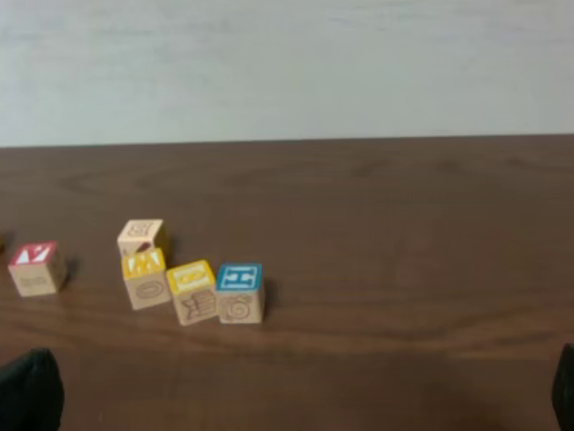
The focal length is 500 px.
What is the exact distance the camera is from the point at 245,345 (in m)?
0.33

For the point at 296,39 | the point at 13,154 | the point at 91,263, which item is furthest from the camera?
the point at 13,154

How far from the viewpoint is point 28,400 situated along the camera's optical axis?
0.284 feet

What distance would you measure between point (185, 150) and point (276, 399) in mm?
390

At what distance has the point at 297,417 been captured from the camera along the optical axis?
0.925 ft

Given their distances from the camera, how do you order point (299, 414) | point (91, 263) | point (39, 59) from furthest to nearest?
1. point (39, 59)
2. point (91, 263)
3. point (299, 414)

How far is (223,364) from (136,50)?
40.8 cm

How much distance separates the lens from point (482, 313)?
33.9 cm

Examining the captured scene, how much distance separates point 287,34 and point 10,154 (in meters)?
0.39

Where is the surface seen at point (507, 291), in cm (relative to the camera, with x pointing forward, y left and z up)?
(35.5, -15.8, -5.5)

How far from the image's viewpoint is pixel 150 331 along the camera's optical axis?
1.152 feet

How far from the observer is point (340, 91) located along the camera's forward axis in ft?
1.88

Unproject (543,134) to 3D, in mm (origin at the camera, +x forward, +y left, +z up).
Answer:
(570, -299, 94)

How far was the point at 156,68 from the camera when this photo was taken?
587mm

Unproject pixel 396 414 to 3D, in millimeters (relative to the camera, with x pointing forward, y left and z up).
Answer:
(279, -61, -111)

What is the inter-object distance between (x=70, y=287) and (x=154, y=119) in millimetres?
281

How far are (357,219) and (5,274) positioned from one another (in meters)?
0.31

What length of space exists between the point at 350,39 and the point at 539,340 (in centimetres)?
36.5

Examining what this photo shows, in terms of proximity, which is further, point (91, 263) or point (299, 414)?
point (91, 263)

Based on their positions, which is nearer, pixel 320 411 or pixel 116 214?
pixel 320 411

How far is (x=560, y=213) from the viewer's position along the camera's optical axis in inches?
17.05

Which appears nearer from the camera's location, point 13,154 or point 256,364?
point 256,364

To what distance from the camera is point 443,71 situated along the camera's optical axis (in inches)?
21.44
